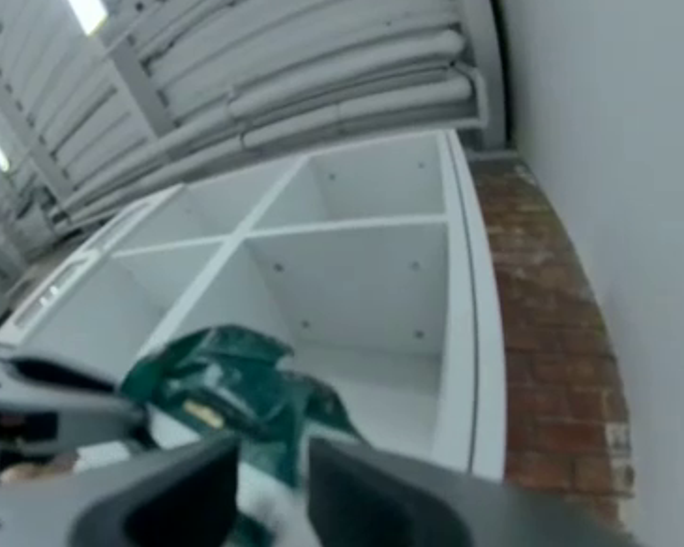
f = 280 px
The range from the camera to the spot at pixel (x=371, y=326) is 42.4 centimetres.
The distance from the camera to the spot at pixel (x=497, y=416) is 14.4 centimetres.
Subtracting the depth of the spot at pixel (x=291, y=274) from that of the spot at pixel (x=128, y=358) gives 13.2 centimetres.
The difference in camera distance, the spot at pixel (x=383, y=55) minus the spot at pixel (x=312, y=278), is 49.7 centimetres.
Straight-line distance, the spot at pixel (x=383, y=55) to the spot at pixel (x=497, y=416): 111.3 centimetres.
From the viewpoint of this photo, the spot at pixel (x=238, y=323) is 35.2 centimetres away.
The direct distance between the spot at pixel (x=291, y=274) and the spot at pixel (x=128, y=358) works out to 49.2 centimetres.
